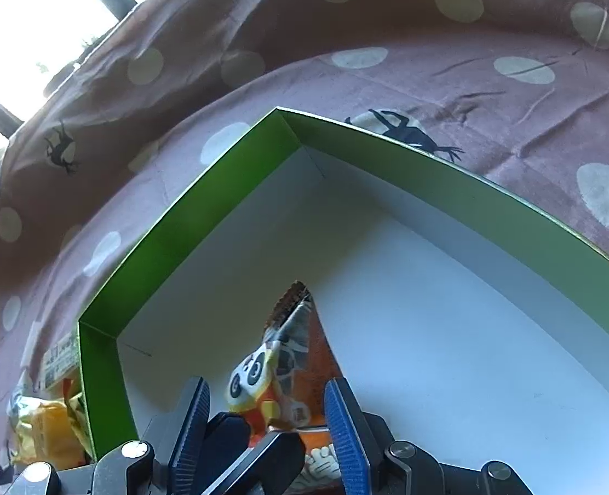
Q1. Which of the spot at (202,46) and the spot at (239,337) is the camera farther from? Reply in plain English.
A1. The spot at (202,46) is more distant.

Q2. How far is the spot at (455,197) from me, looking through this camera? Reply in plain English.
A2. Depth: 13.4 cm.

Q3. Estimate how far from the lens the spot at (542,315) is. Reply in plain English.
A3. I'd estimate 12.6 cm.

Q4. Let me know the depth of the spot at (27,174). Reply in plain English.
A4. The spot at (27,174) sits about 45.6 cm away.

